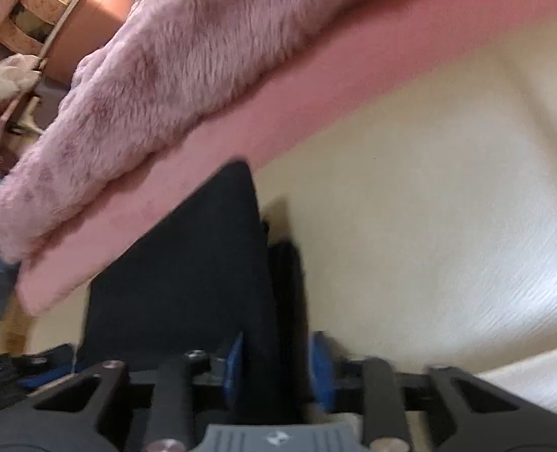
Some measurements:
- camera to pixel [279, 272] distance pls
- I'd say 17.7 centimeters.
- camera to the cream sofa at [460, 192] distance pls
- I'd say 13.7 centimeters.
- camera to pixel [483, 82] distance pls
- I'd say 14.4 centimeters.
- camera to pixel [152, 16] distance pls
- I'd say 26.9 centimeters.
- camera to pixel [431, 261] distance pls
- I'd say 13.5 centimeters.
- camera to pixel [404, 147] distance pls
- I'd say 16.4 centimeters.
